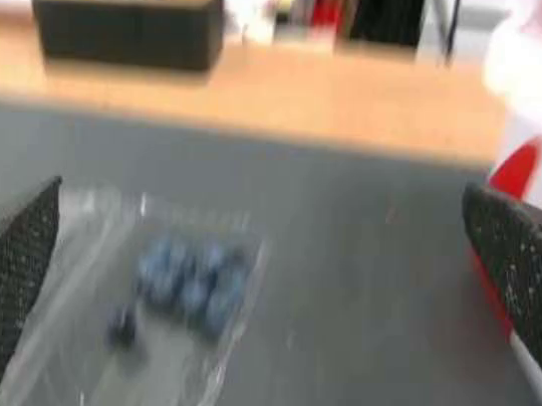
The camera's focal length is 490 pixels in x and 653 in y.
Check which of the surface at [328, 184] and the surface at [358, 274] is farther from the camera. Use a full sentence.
Between the surface at [328, 184] and the surface at [358, 274], the object deeper in the scene is the surface at [328, 184].
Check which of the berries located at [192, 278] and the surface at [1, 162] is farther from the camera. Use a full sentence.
Between the berries located at [192, 278] and the surface at [1, 162], the object deeper in the scene is the surface at [1, 162].
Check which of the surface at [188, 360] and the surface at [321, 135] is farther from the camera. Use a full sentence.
Between the surface at [188, 360] and the surface at [321, 135], the object deeper in the scene is the surface at [321, 135].
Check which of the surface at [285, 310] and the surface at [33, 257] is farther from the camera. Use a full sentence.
Between the surface at [285, 310] and the surface at [33, 257], the object deeper in the scene is the surface at [285, 310].
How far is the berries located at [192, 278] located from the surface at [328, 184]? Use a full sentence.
The segment joining the berries located at [192, 278] and the surface at [328, 184] has a length of 16.2 centimeters.
